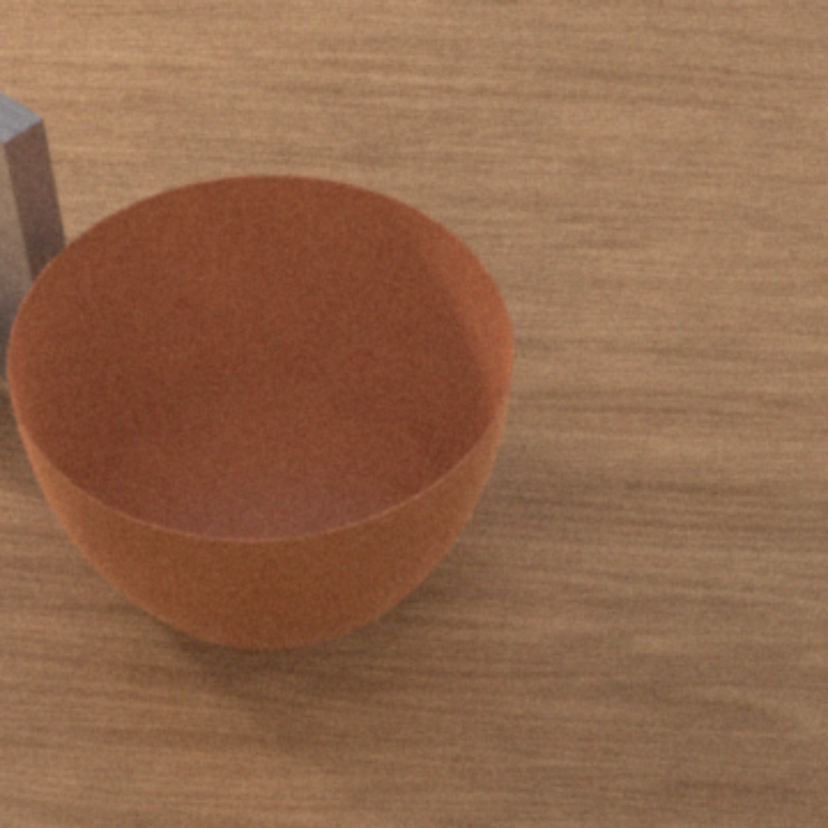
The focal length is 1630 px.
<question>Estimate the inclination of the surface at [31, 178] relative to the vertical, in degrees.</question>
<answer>0°</answer>
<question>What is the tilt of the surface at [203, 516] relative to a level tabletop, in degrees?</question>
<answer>0°</answer>
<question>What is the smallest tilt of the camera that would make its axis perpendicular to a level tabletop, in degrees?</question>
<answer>41°</answer>
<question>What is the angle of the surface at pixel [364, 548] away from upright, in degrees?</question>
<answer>3°</answer>
